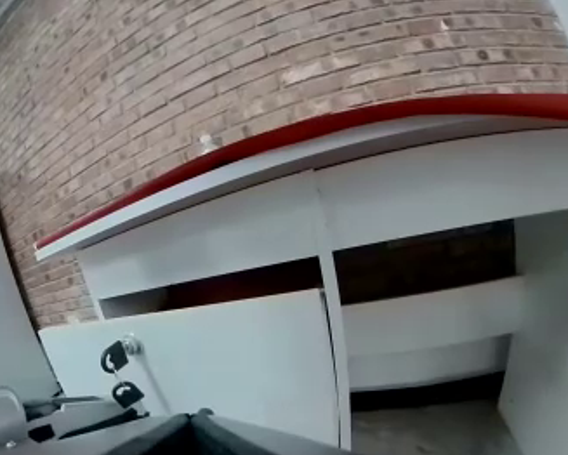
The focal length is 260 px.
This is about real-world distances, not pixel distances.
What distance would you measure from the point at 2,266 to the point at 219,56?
1501 mm

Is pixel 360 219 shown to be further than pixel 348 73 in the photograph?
No

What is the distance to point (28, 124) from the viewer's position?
2.956 ft

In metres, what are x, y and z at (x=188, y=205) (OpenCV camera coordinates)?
(-0.091, -0.024, 0.248)

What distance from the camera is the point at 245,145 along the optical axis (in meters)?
0.188

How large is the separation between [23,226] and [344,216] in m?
1.577

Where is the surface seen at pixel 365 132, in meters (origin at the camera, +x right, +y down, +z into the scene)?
(0.053, -0.060, 0.176)

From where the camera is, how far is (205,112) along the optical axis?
822mm

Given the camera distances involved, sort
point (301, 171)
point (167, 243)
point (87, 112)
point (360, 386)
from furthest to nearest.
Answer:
point (87, 112) → point (360, 386) → point (167, 243) → point (301, 171)

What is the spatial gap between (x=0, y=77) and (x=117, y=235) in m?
1.767

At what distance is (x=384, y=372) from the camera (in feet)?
2.474

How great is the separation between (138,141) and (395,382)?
1190mm

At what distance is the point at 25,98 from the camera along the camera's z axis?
89.1 cm

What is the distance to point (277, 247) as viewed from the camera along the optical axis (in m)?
0.255

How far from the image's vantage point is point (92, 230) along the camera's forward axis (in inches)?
8.41

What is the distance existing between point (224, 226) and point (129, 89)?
924 millimetres

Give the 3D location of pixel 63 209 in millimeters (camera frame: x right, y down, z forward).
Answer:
(-965, -132, 916)

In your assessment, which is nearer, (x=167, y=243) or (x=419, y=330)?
(x=167, y=243)

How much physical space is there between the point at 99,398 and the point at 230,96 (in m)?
0.868

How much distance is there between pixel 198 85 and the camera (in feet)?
2.679

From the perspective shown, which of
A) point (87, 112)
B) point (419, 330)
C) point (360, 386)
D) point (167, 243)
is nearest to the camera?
point (167, 243)

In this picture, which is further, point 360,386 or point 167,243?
point 360,386

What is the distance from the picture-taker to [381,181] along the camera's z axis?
0.829 feet
